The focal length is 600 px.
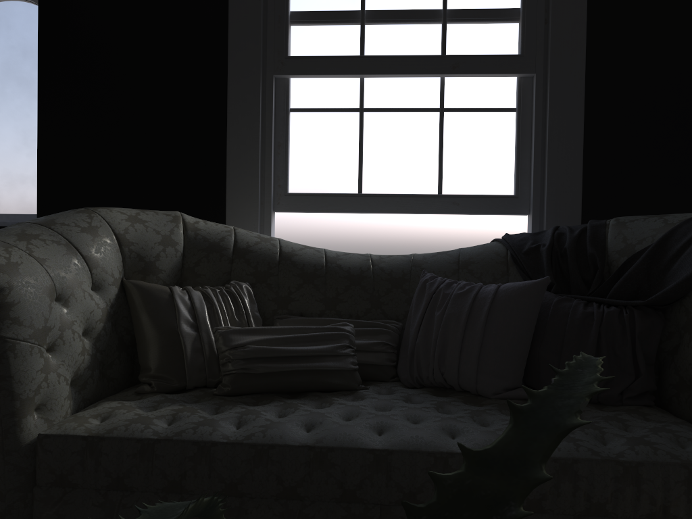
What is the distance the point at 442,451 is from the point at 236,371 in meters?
0.79

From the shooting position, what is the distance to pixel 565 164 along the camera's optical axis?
3.04m

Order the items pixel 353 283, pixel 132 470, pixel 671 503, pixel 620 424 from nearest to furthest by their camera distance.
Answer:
pixel 671 503, pixel 132 470, pixel 620 424, pixel 353 283

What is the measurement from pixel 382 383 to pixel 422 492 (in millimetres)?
715

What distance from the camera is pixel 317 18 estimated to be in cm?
318

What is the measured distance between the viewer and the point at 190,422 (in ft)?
5.80

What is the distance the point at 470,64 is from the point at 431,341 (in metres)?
1.60

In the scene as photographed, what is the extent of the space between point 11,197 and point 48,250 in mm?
2097

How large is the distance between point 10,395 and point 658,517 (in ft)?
5.92

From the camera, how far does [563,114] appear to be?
3041 millimetres

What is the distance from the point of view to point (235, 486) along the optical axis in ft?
5.47

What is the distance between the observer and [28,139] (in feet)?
12.3

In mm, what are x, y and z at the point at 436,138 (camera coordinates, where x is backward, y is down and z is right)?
(-3199, -708, 485)

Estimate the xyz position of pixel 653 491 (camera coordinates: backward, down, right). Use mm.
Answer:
(-1559, 573, 799)

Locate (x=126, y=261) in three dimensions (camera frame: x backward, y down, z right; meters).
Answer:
(-2.35, -0.04, -0.86)

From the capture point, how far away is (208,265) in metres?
2.57

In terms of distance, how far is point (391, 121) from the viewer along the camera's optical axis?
3.22m

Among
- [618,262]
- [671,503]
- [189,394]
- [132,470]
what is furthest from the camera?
[618,262]

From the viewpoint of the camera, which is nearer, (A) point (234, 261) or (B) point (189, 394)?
(B) point (189, 394)

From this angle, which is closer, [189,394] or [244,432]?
[244,432]

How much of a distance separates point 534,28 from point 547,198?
877 mm

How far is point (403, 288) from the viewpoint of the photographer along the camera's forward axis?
8.49ft

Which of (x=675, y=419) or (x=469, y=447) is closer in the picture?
(x=469, y=447)
